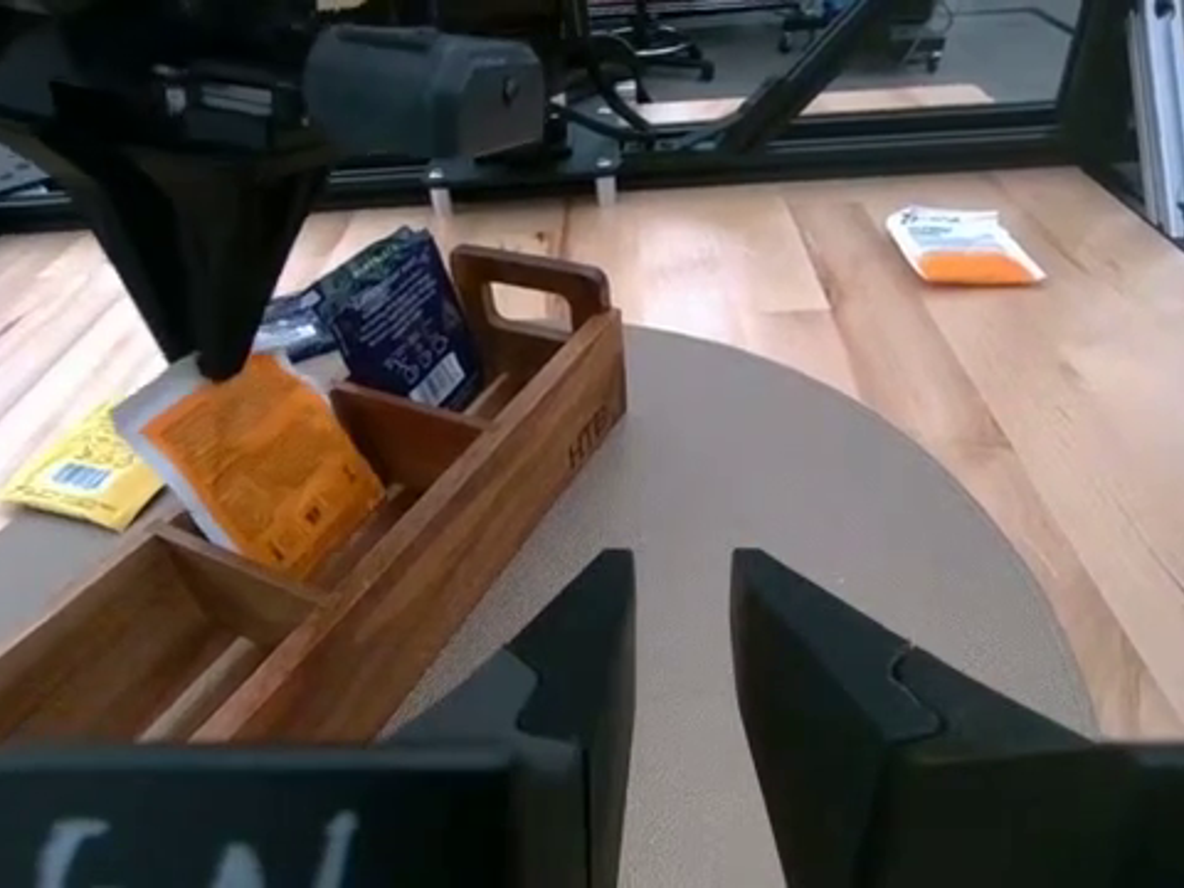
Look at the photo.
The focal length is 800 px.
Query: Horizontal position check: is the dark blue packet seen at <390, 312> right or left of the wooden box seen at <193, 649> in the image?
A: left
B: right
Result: B
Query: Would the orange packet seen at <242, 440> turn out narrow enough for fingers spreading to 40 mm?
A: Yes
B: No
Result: B
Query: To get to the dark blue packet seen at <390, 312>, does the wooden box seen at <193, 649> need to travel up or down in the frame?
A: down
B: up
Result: B
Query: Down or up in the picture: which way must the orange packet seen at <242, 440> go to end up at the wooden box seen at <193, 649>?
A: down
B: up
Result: A
